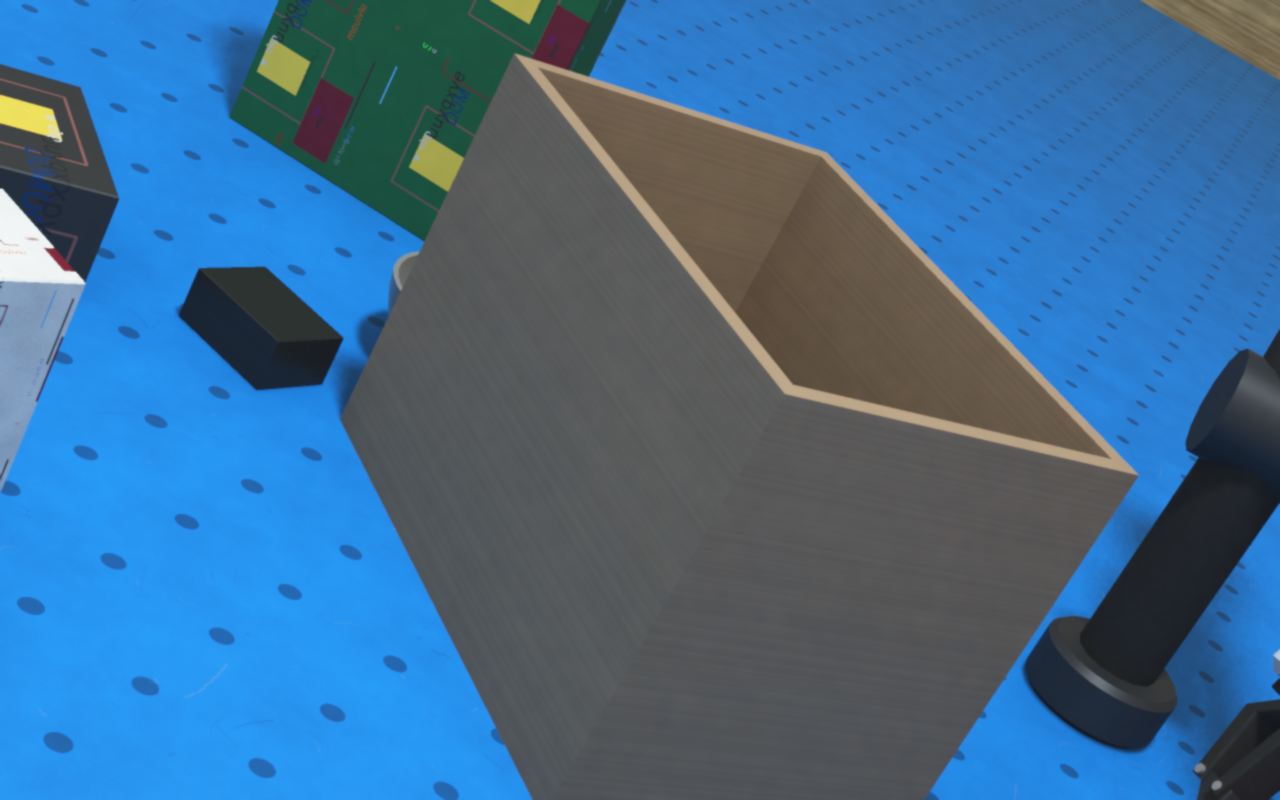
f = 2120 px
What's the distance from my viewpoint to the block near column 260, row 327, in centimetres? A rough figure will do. ~109 cm.
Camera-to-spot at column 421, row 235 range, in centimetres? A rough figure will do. ~138 cm.
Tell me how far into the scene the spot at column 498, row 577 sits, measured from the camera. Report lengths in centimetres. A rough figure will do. ~96 cm.
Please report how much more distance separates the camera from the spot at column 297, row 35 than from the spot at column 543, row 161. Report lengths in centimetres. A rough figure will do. ~38 cm.
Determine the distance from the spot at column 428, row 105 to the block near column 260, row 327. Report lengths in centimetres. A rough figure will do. ~30 cm.
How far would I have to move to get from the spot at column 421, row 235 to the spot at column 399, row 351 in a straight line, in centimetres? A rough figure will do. ~31 cm.
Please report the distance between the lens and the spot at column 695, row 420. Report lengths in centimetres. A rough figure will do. ~86 cm.
